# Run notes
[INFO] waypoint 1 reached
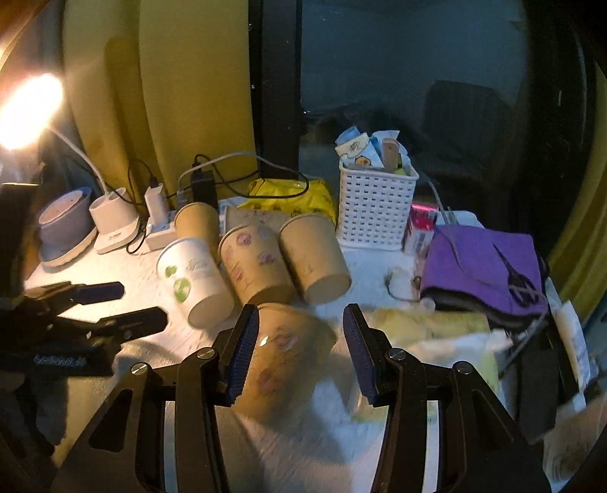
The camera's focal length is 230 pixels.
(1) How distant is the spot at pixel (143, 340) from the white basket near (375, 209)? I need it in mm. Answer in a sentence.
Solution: They're about 318 mm apart.
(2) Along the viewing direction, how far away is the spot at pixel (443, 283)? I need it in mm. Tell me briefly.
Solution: Somewhere near 231 mm.
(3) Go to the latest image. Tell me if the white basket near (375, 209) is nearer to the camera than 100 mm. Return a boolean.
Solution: false
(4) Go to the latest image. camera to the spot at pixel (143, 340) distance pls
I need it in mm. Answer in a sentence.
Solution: It's 198 mm away.
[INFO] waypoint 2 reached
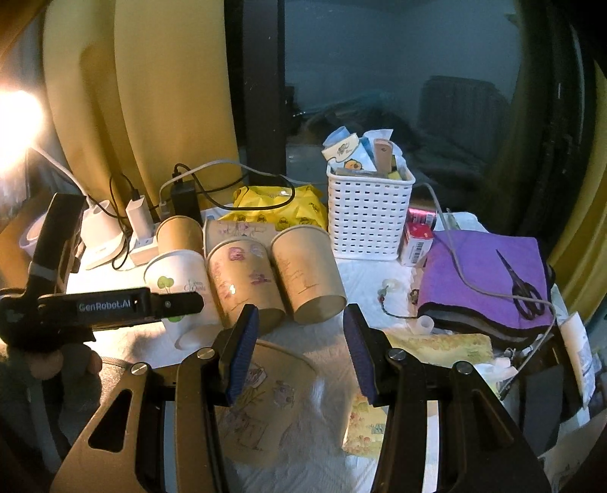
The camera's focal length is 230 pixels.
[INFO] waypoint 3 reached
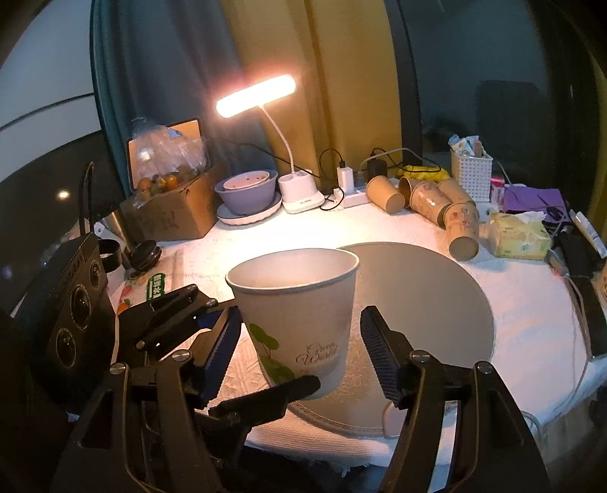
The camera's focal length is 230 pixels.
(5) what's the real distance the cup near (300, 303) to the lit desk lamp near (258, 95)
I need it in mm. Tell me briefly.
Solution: ~414 mm
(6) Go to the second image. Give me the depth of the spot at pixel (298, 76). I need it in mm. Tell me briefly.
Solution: About 290 mm from the camera.
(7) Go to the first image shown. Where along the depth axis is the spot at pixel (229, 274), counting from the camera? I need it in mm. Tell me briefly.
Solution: About 236 mm from the camera.
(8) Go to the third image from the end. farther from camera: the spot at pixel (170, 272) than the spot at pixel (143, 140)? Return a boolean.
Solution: false
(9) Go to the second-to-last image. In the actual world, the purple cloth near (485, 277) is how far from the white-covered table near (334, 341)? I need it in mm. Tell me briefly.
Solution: Around 200 mm, point to point.
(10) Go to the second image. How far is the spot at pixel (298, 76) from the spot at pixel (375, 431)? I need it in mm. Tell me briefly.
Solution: Roughly 423 mm in a straight line.
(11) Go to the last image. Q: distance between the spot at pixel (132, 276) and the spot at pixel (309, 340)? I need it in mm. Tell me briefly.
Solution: 518 mm
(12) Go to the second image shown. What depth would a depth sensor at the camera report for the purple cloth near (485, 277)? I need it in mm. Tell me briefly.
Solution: Approximately 217 mm.
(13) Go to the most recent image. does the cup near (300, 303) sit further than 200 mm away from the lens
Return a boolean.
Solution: false
